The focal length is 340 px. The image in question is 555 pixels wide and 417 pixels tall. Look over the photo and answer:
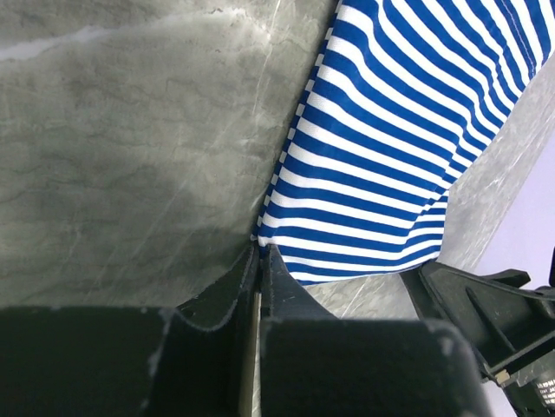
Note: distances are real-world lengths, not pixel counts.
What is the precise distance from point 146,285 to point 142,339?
9.6 cm

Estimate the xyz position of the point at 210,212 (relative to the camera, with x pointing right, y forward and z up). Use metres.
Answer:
(-0.024, 0.126, -0.001)

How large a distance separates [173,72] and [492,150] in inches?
14.29

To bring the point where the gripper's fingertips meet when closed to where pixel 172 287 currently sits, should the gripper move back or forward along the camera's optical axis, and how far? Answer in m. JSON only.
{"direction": "back", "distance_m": 0.020}

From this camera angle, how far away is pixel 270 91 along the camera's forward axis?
0.121 metres

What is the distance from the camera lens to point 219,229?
13.3cm

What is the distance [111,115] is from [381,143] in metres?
0.116

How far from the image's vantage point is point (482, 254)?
1.956 feet

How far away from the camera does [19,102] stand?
0.244ft

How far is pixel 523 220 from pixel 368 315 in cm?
45.7

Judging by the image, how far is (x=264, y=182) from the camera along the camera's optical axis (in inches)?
5.46

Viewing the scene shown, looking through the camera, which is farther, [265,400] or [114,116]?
[114,116]

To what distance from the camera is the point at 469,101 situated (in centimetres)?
18.4

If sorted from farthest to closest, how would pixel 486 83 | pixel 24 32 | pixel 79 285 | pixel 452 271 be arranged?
1. pixel 452 271
2. pixel 486 83
3. pixel 79 285
4. pixel 24 32

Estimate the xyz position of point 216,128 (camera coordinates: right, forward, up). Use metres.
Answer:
(-0.020, 0.112, 0.027)

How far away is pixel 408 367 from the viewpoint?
30 millimetres

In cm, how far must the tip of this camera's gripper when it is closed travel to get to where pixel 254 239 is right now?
0.6

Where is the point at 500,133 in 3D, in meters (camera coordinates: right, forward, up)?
(0.230, 0.344, 0.079)

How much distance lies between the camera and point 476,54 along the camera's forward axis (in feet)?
0.561

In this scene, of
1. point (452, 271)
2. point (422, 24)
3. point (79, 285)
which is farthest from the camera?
point (452, 271)

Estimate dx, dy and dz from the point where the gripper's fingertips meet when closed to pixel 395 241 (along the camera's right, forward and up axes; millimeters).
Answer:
(76, 48, 0)

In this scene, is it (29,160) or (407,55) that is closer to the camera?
(29,160)

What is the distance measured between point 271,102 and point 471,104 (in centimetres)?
12.7

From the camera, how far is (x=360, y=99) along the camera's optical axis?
139 mm

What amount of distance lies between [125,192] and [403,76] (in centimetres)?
12.5

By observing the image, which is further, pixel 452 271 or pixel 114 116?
pixel 452 271

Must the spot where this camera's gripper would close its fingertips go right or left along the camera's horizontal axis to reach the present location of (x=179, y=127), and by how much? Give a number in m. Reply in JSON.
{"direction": "left", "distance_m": 0.023}
